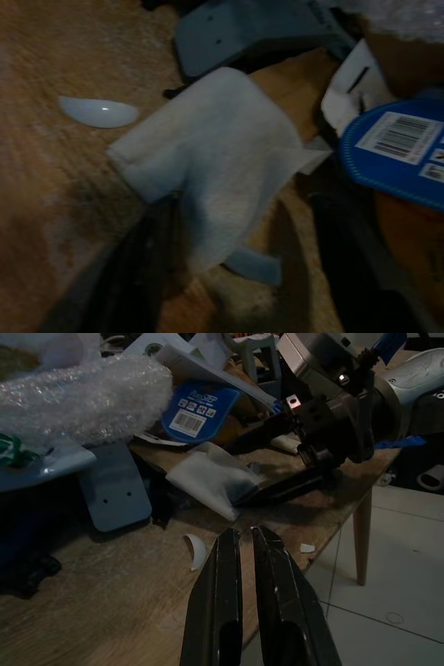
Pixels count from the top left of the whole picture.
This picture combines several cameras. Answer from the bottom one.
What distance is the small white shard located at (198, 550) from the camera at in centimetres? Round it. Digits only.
23

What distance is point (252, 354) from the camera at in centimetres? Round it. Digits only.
36

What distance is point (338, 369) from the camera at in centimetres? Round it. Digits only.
21

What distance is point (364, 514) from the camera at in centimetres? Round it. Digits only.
76

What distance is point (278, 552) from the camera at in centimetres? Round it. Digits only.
8

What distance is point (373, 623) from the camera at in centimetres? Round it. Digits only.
88

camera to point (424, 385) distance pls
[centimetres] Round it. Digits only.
22

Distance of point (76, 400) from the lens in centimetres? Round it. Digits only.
20

